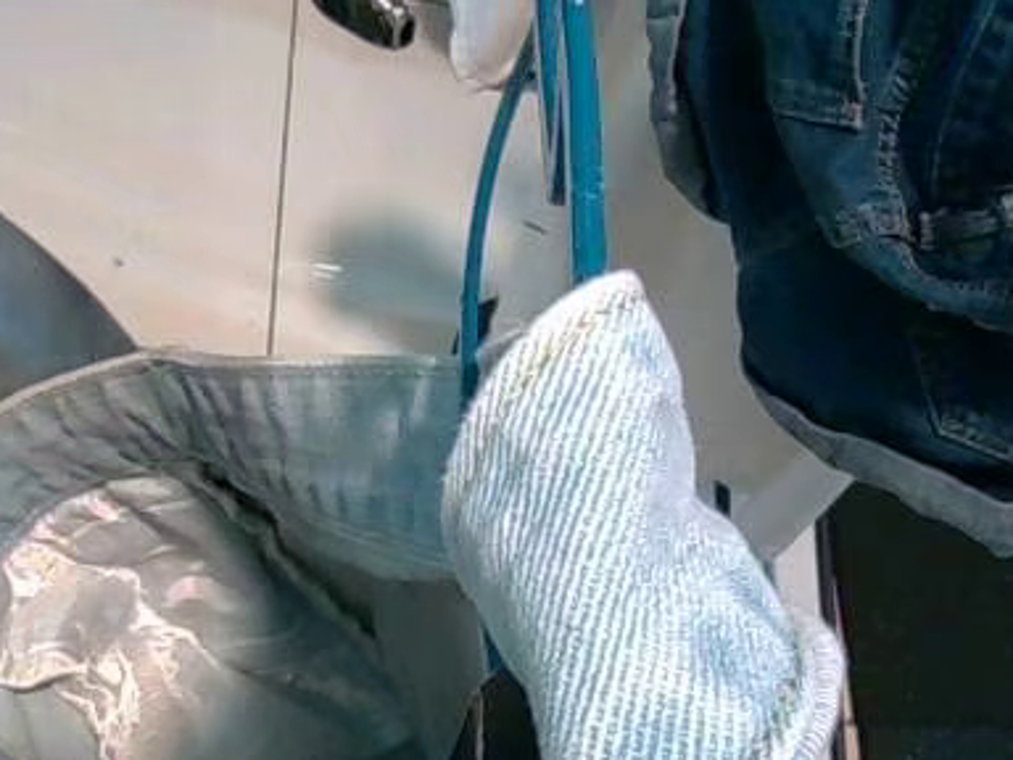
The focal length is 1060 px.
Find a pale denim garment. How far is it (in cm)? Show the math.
Position in the image: (684, 695)
Edges: (539, 739), (841, 655)
Size in the image = √((841 - 539)² + (739 - 655)²) = 313 px
Real size ≈ 2.3 cm
Distance = focal length · real size / size in the image = 1060 · 2.3 / 313 = 7.8 cm
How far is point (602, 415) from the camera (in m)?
0.083
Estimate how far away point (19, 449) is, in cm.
31.1
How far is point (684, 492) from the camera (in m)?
0.084
